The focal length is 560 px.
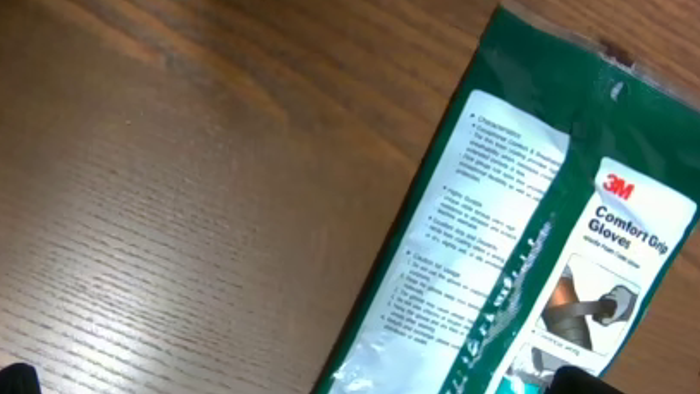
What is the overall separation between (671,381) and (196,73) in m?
0.29

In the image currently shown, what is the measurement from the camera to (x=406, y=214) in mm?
258

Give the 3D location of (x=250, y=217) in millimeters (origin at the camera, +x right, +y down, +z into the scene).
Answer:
(-45, 9, 250)

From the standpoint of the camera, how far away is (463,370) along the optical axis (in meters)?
0.27

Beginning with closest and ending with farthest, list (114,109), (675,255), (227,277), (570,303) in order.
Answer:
(114,109), (227,277), (570,303), (675,255)

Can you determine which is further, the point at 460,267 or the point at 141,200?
the point at 460,267

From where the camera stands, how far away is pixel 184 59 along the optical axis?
9.24 inches

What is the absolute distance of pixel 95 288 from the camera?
0.782ft

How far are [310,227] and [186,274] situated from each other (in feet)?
0.20

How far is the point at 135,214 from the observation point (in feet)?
0.78

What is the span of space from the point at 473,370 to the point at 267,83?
0.536ft

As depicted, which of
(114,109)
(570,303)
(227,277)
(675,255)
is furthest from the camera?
(675,255)

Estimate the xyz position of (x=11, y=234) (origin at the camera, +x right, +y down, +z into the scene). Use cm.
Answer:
(-14.7, 1.6, 22.7)

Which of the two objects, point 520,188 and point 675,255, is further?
point 675,255

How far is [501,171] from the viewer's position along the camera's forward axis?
260 mm

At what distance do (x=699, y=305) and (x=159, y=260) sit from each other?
275 mm

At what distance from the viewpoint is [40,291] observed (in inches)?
9.18

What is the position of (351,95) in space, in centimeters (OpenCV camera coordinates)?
(0.0, -4.5, 25.3)

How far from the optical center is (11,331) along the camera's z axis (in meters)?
0.23

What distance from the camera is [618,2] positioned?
0.28m

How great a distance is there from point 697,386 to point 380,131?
221 millimetres

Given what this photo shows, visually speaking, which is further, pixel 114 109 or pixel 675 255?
pixel 675 255

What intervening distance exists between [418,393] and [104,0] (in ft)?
0.74
